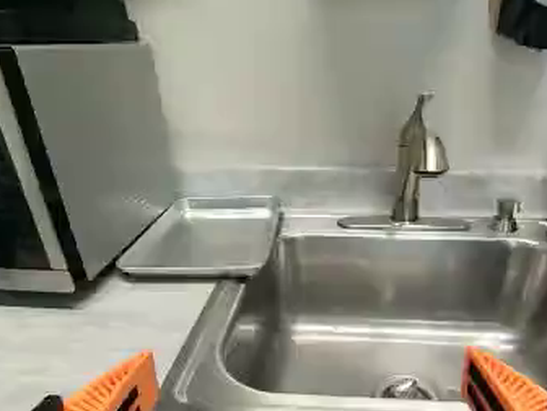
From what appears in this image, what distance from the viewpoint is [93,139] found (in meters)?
0.588

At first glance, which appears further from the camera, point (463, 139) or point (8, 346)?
point (463, 139)

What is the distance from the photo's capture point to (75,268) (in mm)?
545

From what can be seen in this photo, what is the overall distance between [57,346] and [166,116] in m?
0.538

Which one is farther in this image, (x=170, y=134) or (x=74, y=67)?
(x=170, y=134)

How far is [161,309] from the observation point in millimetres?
539

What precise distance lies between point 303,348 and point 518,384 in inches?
25.32

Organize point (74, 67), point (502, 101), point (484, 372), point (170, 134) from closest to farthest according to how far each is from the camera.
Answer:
point (484, 372), point (74, 67), point (502, 101), point (170, 134)

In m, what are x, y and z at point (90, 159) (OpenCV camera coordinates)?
(-0.252, -0.060, 0.580)

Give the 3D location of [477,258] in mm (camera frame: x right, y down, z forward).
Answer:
(392, 100, 710)

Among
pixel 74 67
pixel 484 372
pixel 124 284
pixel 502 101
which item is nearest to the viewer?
pixel 484 372

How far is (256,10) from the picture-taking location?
0.790 metres

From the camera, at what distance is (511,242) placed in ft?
2.269

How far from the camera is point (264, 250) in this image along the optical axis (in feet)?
2.290

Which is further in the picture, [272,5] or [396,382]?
[272,5]

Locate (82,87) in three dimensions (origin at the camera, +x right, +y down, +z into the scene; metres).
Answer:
(-0.250, -0.151, 0.567)

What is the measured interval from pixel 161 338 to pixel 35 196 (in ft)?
0.736

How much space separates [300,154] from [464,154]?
0.347m

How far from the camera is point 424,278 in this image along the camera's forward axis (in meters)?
0.736

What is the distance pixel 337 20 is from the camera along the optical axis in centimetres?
77.4

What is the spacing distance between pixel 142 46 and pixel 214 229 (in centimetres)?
34.5

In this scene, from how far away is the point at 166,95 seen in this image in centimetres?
86.4

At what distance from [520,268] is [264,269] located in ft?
1.578
